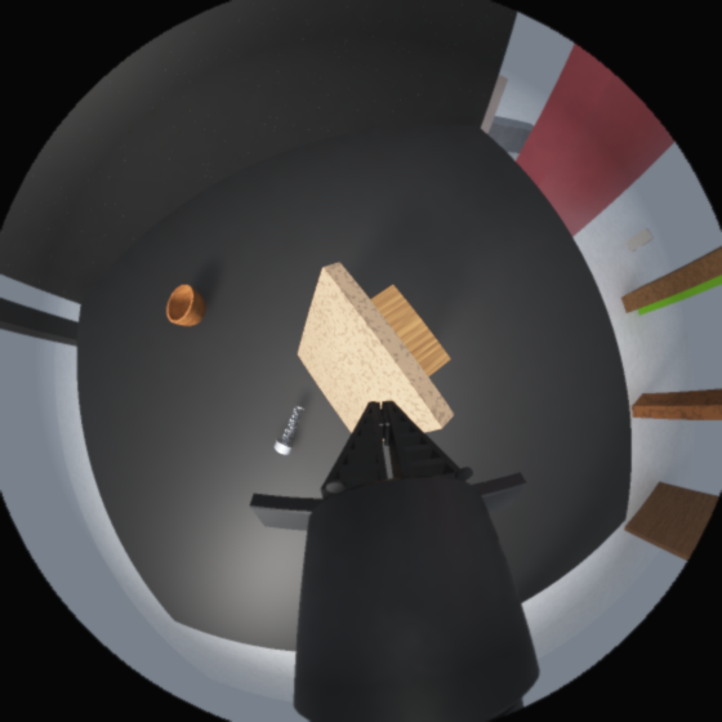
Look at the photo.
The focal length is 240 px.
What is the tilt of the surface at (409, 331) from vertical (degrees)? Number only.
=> 90
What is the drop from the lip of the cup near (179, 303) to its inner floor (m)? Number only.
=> 0.041
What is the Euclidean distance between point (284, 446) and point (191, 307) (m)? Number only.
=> 0.239
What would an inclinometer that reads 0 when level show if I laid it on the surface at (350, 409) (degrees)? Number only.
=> 62
